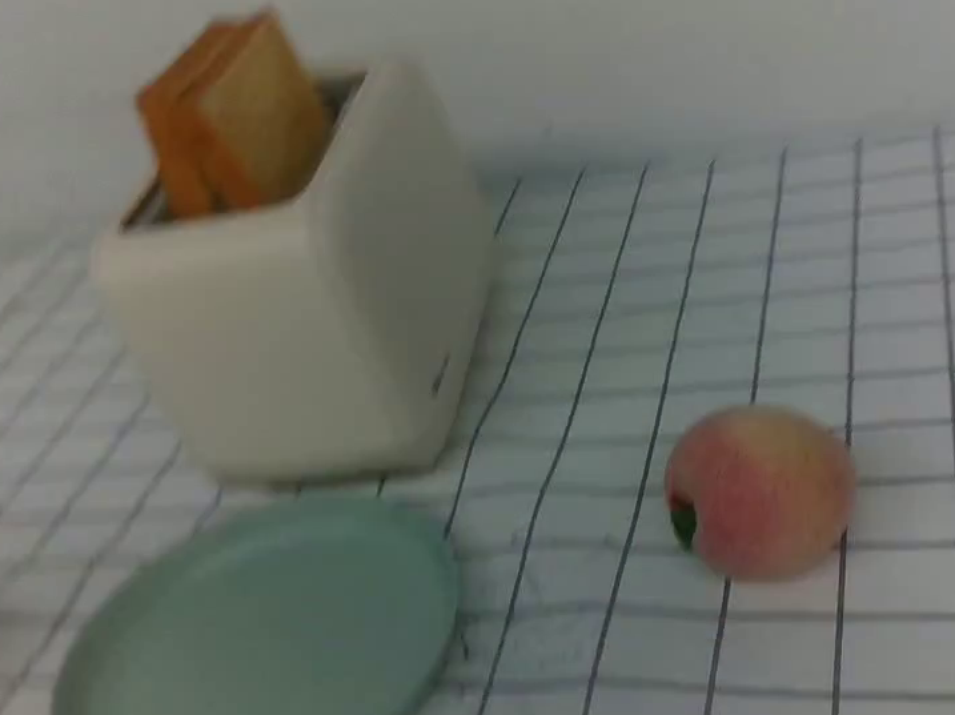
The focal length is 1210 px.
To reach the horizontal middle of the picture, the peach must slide left.
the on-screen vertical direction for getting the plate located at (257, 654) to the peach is up
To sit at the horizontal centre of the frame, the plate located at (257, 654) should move right.
